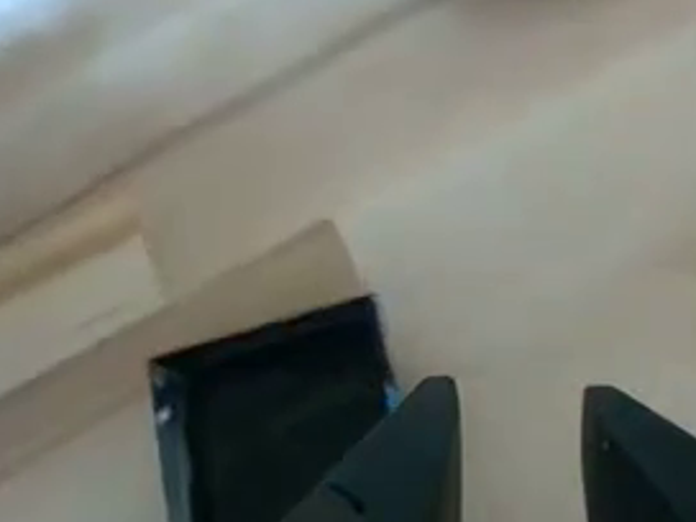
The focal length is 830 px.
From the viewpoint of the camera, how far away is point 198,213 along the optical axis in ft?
0.802

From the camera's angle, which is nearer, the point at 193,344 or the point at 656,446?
the point at 656,446

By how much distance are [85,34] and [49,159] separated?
0.141ft

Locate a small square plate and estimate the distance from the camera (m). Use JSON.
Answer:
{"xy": [275, 420], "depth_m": 0.207}

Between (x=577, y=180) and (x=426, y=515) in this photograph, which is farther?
(x=577, y=180)

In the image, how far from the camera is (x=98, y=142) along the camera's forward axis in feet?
0.860

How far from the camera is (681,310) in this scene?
7.69 inches

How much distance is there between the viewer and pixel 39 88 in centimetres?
27.5

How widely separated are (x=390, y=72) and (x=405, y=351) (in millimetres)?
81

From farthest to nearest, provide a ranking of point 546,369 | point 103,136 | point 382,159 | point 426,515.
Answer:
1. point 103,136
2. point 382,159
3. point 546,369
4. point 426,515

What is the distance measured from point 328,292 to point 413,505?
155 mm

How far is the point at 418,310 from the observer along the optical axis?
216 millimetres

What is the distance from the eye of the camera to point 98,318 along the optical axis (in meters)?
0.244

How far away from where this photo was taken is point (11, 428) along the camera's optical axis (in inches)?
9.55

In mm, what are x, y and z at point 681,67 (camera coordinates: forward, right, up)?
(213, 89, 52)

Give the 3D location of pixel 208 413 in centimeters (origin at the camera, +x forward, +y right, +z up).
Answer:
(21.3, -3.4, -3.8)

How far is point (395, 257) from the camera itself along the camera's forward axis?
0.222 m

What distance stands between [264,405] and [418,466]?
0.437 ft
